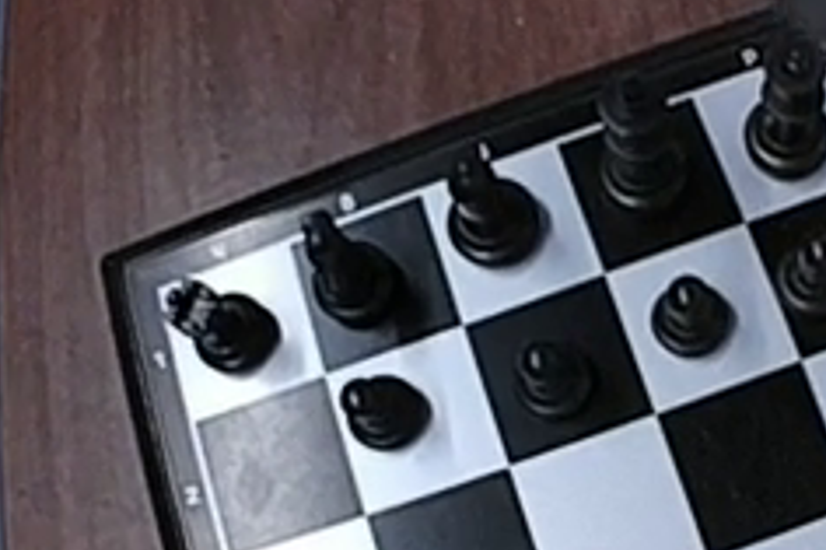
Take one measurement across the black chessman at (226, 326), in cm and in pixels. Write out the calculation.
Physical span ≈ 2.3 cm
Endpoints: (186, 286), (262, 362)
Apparent span = √((262 - 186)² + (362 - 286)²) = 107 px
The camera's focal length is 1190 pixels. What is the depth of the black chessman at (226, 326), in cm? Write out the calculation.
Distance = focal length × physical span / apparent span = 1190 × 2.3 / 107 = 25.6 cm
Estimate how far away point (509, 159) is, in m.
0.259
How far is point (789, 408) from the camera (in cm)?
23.5
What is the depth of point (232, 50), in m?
0.297
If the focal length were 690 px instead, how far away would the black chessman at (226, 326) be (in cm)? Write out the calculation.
Distance = focal length × physical span / apparent span = 690 × 2.3 / 107 = 14.8 cm
